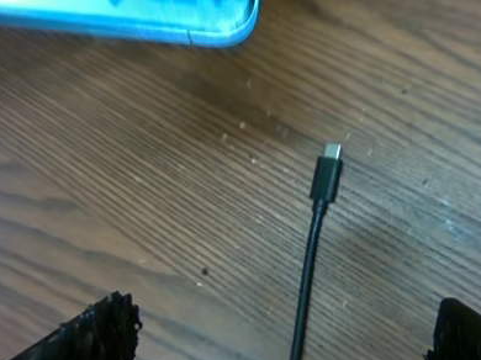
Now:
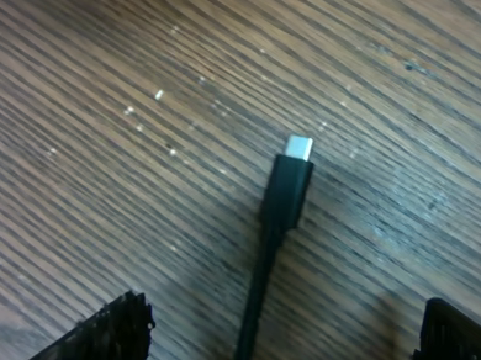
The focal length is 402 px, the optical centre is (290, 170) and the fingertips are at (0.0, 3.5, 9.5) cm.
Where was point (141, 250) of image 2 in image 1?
[237, 223]
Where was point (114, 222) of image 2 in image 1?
[220, 207]
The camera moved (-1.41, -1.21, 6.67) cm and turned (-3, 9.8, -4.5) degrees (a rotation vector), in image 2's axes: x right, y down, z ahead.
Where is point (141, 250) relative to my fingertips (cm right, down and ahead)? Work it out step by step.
In image 1: (237, 223)
Lens distortion: small
Without the rotation = (237, 223) rotated by (3, -9.8, 4.5) degrees = (162, 196)
Shift in y = 196 − 250 = -54 px
Pixels from centre = 196 − 170 = 26 px
Depth = (focal length × move down − pixels from centre × move ahead) / shift = (402 × (-1.21) − 26 × 6.67) / (-54) = (-486.42 − 173.42) / (-54) = -659.84 / (-54) = 12.2 cm
Right of the camera = (x − centre x) × depth / focal length = (141 − 290) × 12.2 / 402 = -4.5 cm
Down from the camera = (y − centre y) × depth / focal length = (250 − 170) × 12.2 / 402 = 2.4 cm
From the fingertips = (right, down, depth) − fingertips = (-4.5, 2.4, 12.2) − (0.0, 3.5, 9.5) = (-4.5, -1.1, 2.7) cm
Between the fingers? no
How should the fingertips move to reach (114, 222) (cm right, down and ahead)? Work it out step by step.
In image 1: (220, 207)
Lens distortion: small
Without the rotation = (220, 207) rotated by (3, -9.8, 4.5) degrees = (145, 178)
Shift in y = 178 − 222 = -44 px
Pixels from centre = 178 − 170 = 8 px
Depth = (focal length × move down − pixels from centre × move ahead) / shift = (402 × (-1.21) − 8 × 6.67) / (-44) = (-486.42 − 53.36) / (-44) = -539.78 / (-44) = 12.3 cm
Right of the camera = (x − centre x) × depth / focal length = (114 − 290) × 12.3 / 402 = -5.4 cm
Down from the camera = (y − centre y) × depth / focal length = (222 − 170) × 12.3 / 402 = 1.6 cm
From the fingertips = (right, down, depth) − fingertips = (-5.4, 1.6, 12.3) − (0.0, 3.5, 9.5) = (-5.4, -1.9, 2.8) cm
Between the fingers? no
